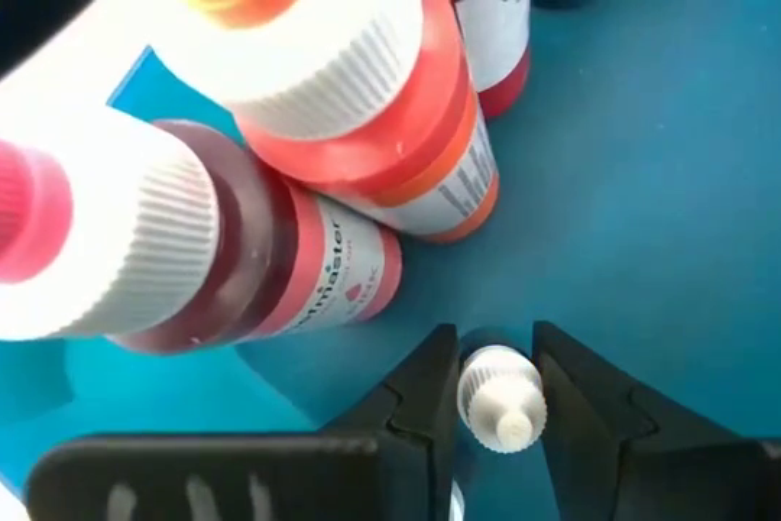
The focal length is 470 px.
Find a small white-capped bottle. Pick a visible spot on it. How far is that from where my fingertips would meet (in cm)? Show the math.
Where the fingertips would meet: at (500, 347), depth ≈ 11.0 cm
Small white-capped bottle: at (501, 398), depth ≈ 8.5 cm
Forward = object depth - fingertip depth = 8.5 - 11.0 = -2.5 cm
Right of the fingertips ≈ -0.2 cm
Down from the fingertips ≈ 0.5 cm
Straight-line distance = √(forward² + right² + down²) = √((-2.5)² + (-0.2)² + 0.5²) = 2.6 cm
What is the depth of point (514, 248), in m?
0.135
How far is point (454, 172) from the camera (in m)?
0.080
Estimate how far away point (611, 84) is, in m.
0.133
